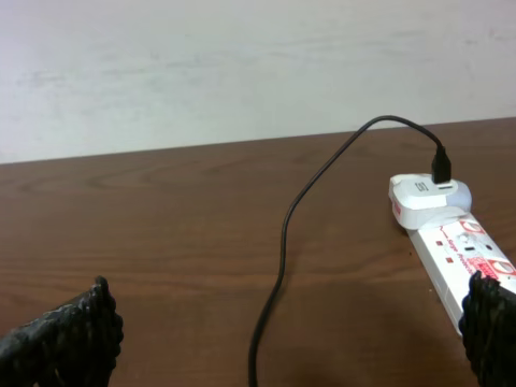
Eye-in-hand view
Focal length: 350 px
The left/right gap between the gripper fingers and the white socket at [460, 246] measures 6.1 inches right.
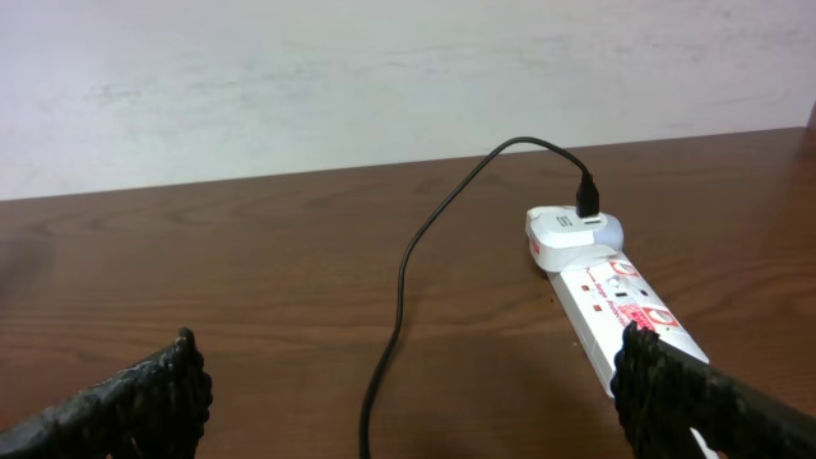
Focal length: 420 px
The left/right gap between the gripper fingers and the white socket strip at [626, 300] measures 6.4 inches right.
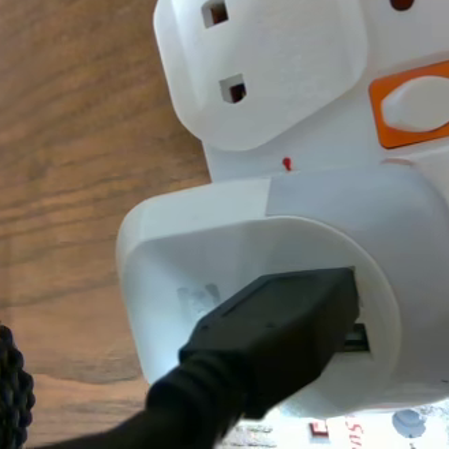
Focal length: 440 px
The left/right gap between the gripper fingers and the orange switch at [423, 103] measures 1.6 inches right.
